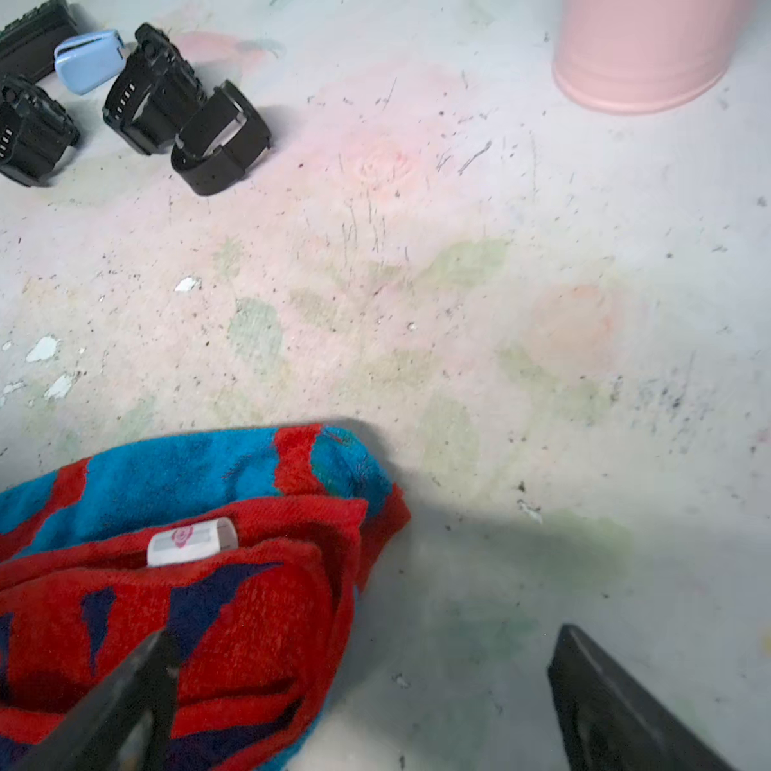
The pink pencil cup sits 28.8 cm from the gripper's fingertips.
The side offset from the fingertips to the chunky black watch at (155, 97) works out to 14.0 cm to the left.
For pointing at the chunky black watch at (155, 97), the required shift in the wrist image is up.
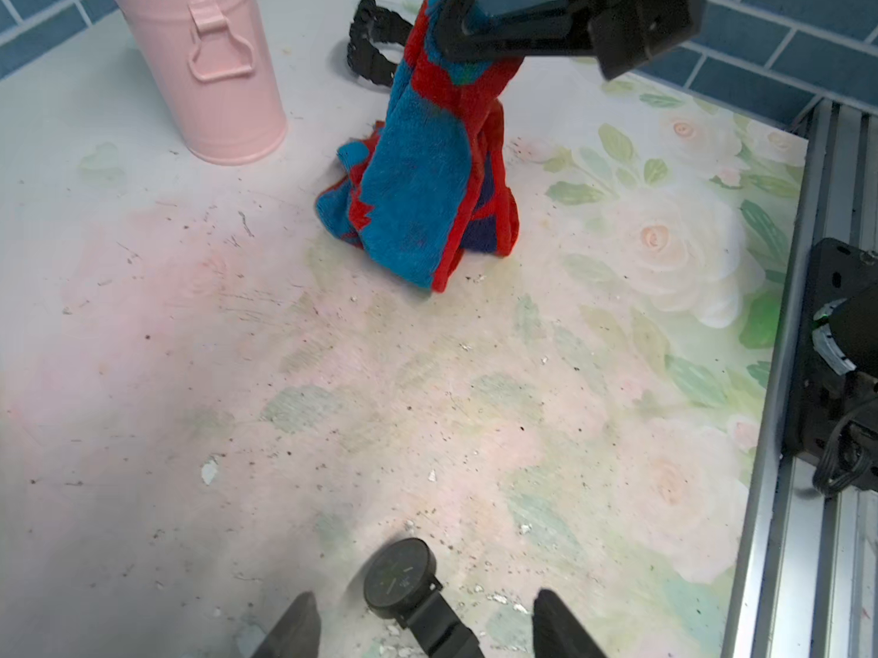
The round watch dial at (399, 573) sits 11.4 cm from the gripper's fingertips.
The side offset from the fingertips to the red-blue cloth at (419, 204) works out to 0.3 cm to the left.
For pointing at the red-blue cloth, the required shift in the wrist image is up.
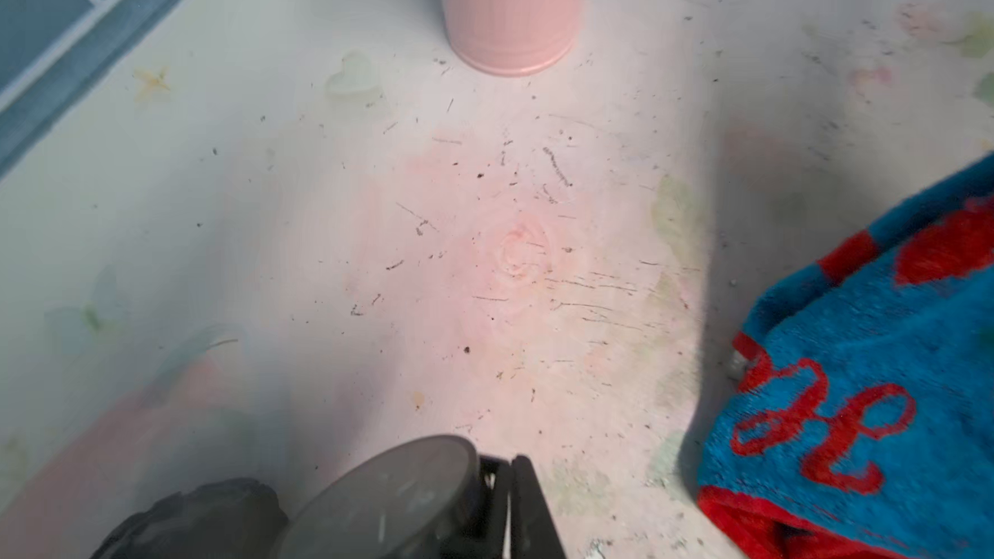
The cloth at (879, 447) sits 17.5 cm from the gripper's fingertips.
